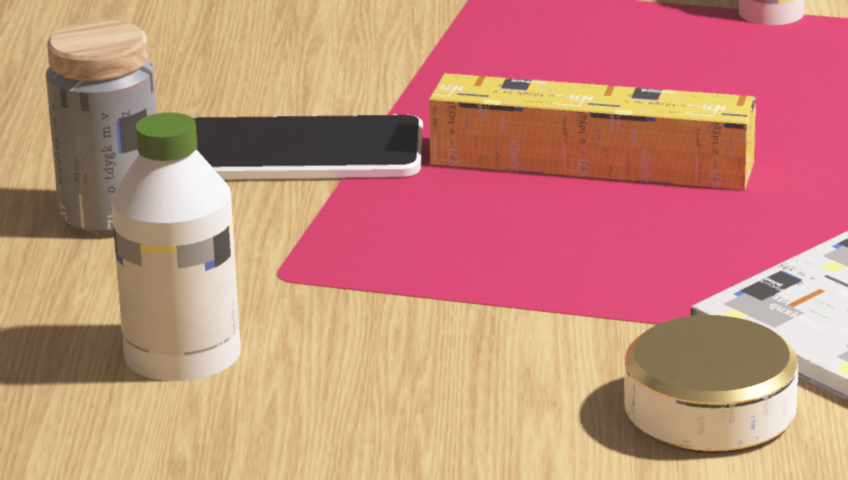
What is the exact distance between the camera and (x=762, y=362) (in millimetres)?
1393

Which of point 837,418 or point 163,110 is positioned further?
point 163,110

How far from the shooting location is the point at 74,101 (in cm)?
157.0

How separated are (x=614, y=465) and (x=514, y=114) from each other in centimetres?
33.2

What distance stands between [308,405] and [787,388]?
241mm

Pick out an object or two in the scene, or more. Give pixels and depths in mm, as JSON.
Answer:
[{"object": "box", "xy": [593, 131], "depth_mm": 1645}, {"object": "bottle", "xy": [175, 256], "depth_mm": 1428}]

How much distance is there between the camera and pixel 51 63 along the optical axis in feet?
5.170

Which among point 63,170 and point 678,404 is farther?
point 63,170

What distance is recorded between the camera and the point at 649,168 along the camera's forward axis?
1647mm

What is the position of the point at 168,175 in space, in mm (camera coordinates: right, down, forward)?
(-128, -32, 1423)

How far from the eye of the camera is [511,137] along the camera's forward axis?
1.659 m

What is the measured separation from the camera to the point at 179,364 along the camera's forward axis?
1.457 m

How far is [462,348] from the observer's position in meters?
1.484

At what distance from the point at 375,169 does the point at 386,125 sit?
57 mm

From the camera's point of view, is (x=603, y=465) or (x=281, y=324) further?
(x=281, y=324)

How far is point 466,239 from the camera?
5.228ft

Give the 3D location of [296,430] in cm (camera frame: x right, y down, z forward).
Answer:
(-6.3, 9.5, 141.4)

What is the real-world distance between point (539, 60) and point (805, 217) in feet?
0.888
